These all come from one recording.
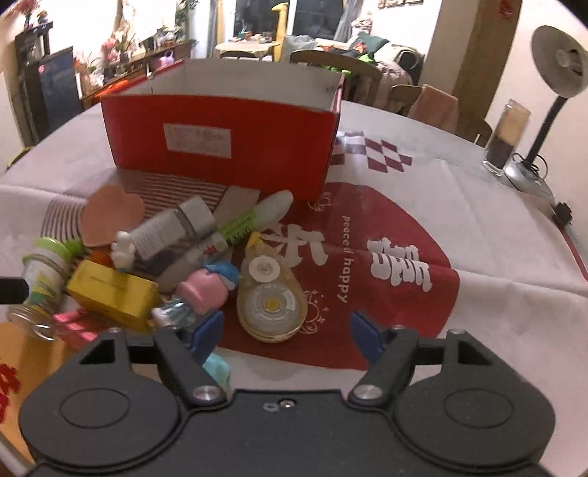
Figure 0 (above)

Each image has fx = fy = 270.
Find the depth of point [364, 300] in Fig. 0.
214 mm.
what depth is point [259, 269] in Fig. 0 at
206 mm.
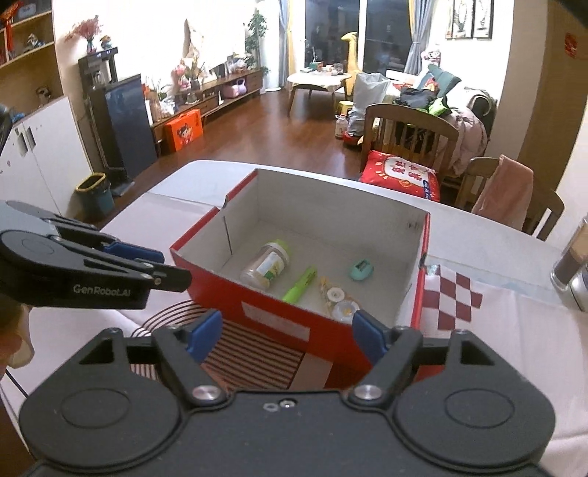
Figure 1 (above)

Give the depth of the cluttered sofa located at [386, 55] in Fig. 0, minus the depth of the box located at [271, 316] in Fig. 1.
1367 mm.
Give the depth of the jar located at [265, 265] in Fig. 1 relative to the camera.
366 mm.
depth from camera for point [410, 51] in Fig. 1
3171 mm.
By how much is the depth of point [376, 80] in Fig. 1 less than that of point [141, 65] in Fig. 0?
414 mm.
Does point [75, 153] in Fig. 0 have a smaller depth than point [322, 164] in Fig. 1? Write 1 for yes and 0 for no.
1
